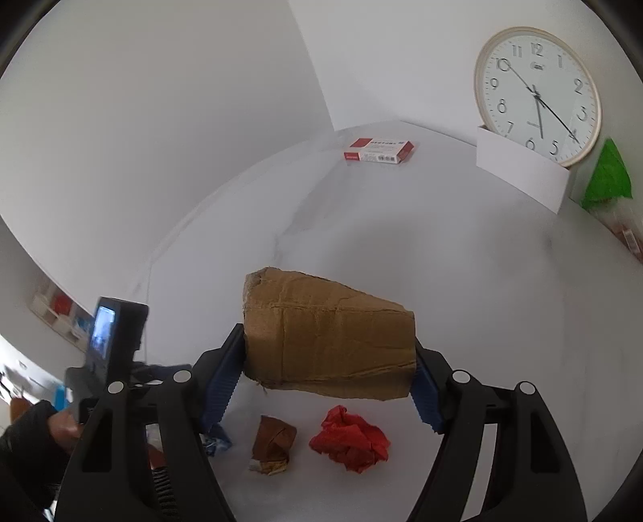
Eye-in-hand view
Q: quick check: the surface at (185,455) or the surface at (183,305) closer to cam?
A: The surface at (185,455)
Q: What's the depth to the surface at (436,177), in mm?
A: About 419mm
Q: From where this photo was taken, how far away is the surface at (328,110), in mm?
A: About 1011mm
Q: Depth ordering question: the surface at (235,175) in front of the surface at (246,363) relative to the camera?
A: No
